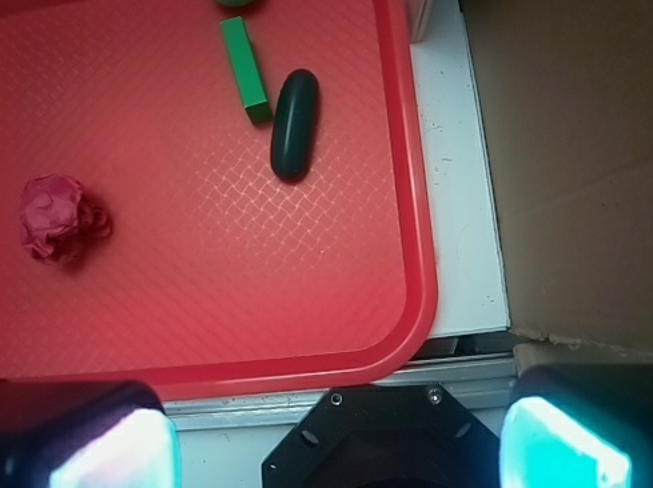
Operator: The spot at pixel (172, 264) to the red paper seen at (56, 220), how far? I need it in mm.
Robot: 76
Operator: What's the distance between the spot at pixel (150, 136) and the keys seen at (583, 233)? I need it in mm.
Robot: not in frame
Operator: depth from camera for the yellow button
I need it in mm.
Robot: yellow button not found
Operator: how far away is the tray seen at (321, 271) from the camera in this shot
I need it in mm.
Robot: 293
